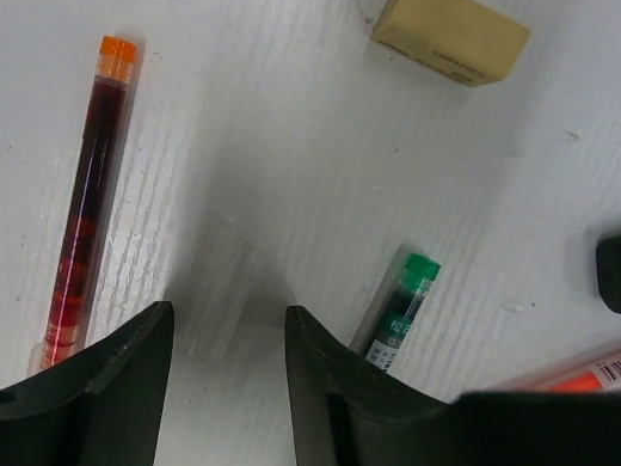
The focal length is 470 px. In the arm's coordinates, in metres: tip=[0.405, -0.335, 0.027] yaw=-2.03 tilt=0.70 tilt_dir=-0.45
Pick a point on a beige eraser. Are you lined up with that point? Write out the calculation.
Beige eraser: pixel (435, 25)
Spot straight below the gripper: (226, 313)
Offset right in the picture: about 0.051 m
Offset up in the picture: about 0.079 m
Picture right, in the arm's axes = (cos(yaw), sin(yaw)) = (cos(-2.03), sin(-2.03)) = (-0.443, -0.896)
Picture up, in the arm's axes = (-sin(yaw), cos(yaw)) = (0.896, -0.443)
Move = offset right * picture right + offset up * picture up = 0.051 * (-0.443, -0.896) + 0.079 * (0.896, -0.443) = (0.048, -0.081) m
Goal = tip + move = (0.405, -0.335) + (0.048, -0.081) = (0.453, -0.416) m
Length of the move = sqrt(0.048^2 + (-0.081)^2) = 0.094 m
Lined up (within 0.02 m)? 0.094 >= 0.02, so no
